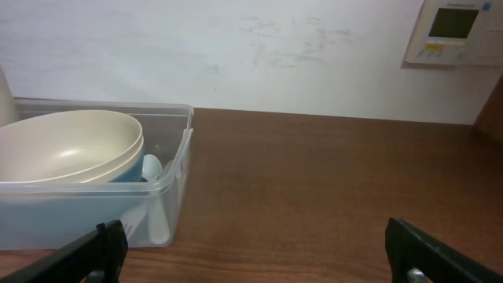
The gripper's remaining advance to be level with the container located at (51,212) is 110 mm.
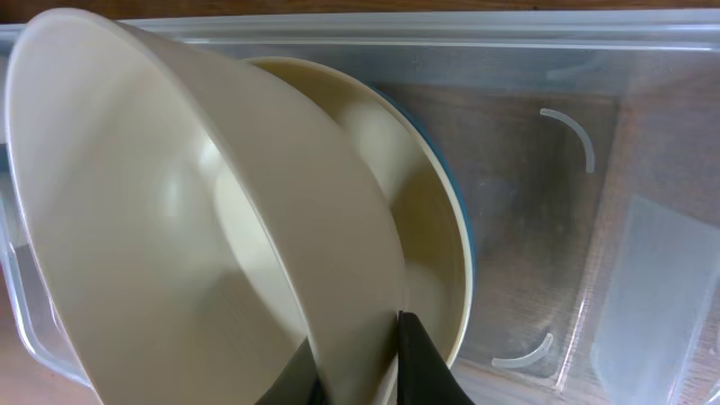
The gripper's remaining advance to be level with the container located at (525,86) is 121 mm.
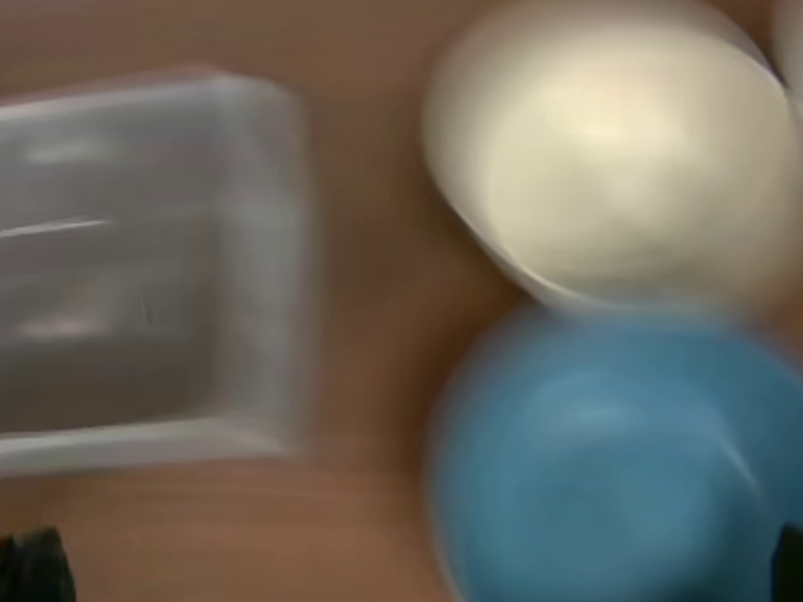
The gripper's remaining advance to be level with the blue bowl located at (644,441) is 210 mm.
